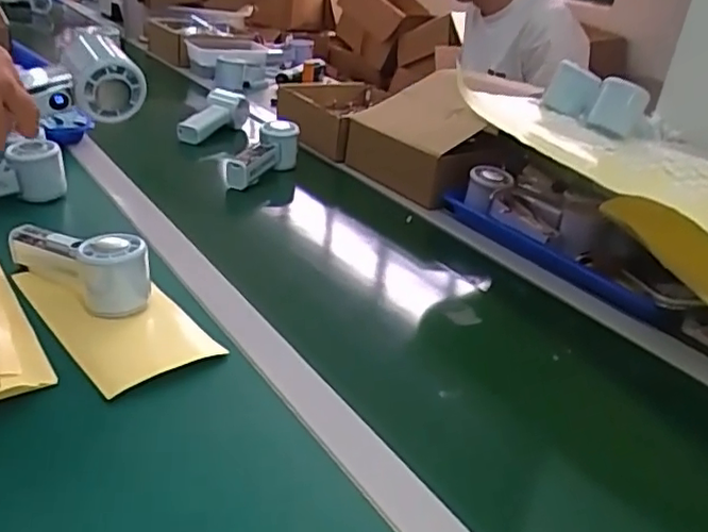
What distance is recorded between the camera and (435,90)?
3.039 feet

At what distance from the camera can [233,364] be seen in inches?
20.70

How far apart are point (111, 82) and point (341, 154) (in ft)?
1.589

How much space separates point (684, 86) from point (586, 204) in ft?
0.838

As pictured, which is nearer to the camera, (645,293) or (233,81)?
(645,293)

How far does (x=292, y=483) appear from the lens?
444 mm

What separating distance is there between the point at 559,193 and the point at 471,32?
0.819 m

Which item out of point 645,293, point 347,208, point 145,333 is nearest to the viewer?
point 145,333

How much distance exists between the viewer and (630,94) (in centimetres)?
78.4

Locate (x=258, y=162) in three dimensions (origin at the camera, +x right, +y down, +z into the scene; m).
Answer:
(-0.127, -0.138, 0.863)

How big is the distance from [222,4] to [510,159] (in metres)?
1.058

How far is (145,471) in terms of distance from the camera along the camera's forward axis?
44.5 cm

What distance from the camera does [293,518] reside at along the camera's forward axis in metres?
0.423

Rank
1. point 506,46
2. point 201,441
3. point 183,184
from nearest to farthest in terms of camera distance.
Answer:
point 201,441 < point 183,184 < point 506,46

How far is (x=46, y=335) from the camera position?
1.733ft

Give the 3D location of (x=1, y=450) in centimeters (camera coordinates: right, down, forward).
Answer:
(-24.1, 12.6, 44.2)

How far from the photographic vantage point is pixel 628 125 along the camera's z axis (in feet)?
2.676

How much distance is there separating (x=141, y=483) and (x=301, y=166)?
24.63 inches

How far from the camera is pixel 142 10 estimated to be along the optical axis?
1.499 metres

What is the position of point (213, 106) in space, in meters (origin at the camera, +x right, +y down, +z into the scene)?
(-0.228, -0.258, 1.049)

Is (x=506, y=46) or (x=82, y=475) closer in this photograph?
(x=82, y=475)

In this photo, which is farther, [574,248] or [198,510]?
[574,248]

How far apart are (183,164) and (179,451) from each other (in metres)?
0.850
